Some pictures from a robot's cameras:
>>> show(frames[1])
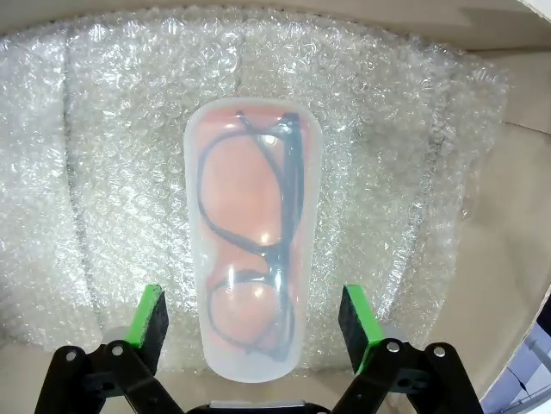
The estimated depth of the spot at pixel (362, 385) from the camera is 7.7 cm.
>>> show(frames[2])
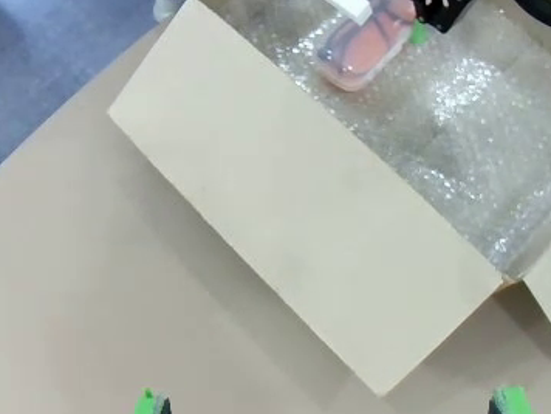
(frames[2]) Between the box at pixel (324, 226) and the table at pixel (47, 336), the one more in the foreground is the box.
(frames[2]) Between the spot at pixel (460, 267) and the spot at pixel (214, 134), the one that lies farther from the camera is the spot at pixel (214, 134).
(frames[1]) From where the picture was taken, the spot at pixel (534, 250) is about 10.5 cm away.
